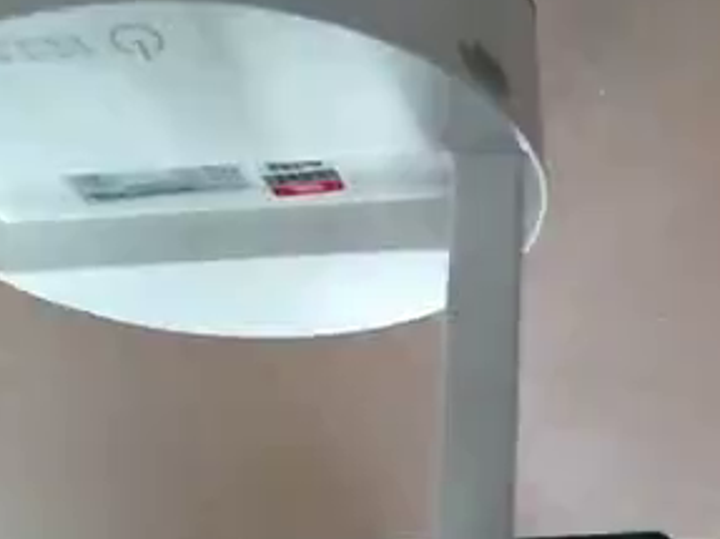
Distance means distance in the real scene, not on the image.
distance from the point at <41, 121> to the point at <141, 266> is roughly 47 mm
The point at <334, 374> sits 368 mm from the camera.
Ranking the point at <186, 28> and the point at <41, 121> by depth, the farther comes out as the point at <41, 121>.
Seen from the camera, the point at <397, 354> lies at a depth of 349 mm.
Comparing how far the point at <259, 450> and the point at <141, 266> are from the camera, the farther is the point at <259, 450>.
